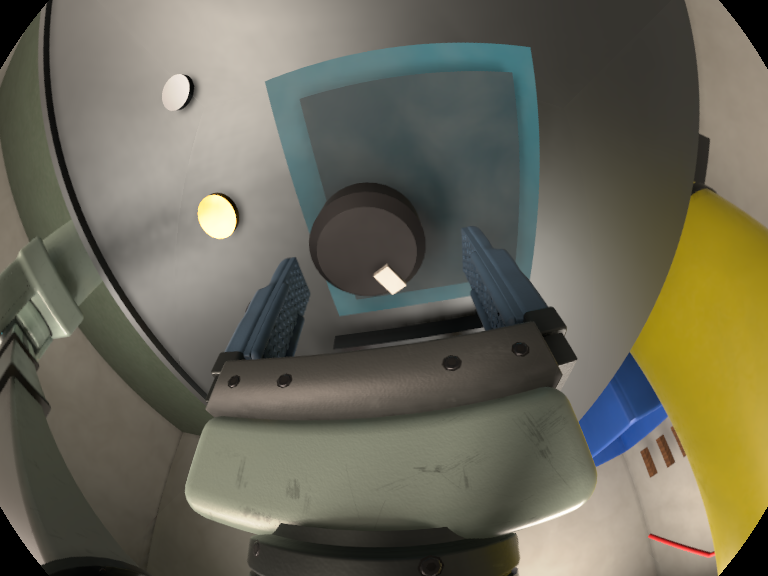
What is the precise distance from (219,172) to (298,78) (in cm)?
16.3

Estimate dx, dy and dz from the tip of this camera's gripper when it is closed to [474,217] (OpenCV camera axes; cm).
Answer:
(5.9, -3.0, 0.5)

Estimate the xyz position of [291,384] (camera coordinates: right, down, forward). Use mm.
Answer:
(-24, 25, 63)

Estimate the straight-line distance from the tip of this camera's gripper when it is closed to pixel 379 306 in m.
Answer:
0.064

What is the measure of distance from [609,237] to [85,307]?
11.325 ft

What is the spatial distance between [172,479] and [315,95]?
4.637 metres

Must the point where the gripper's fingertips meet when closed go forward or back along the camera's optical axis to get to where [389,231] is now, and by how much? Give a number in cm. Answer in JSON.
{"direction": "back", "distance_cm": 1.9}

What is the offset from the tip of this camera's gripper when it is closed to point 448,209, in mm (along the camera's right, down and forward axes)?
(42, -33, 2)

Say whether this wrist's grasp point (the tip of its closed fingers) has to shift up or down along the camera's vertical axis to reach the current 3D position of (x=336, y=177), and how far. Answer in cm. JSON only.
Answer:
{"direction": "up", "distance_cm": 4.9}

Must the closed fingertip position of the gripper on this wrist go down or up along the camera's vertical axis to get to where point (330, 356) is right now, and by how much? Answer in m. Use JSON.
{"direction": "down", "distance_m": 0.033}

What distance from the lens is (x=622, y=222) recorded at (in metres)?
0.251

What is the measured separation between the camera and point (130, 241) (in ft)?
0.839

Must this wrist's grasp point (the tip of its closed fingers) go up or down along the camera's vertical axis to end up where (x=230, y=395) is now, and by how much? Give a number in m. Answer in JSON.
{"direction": "down", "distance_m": 0.045}

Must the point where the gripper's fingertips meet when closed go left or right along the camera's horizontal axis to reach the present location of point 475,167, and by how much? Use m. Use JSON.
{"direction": "right", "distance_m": 0.056}

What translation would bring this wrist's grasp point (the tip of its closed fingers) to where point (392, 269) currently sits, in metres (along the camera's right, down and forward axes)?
(0.007, 0.005, -0.007)

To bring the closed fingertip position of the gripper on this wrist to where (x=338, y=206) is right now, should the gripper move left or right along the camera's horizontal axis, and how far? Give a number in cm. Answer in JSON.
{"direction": "left", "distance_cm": 2.1}

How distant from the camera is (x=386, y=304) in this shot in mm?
209

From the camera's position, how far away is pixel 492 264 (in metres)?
0.107

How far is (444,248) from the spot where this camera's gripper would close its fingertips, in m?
0.047

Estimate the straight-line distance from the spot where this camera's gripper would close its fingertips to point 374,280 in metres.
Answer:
0.011
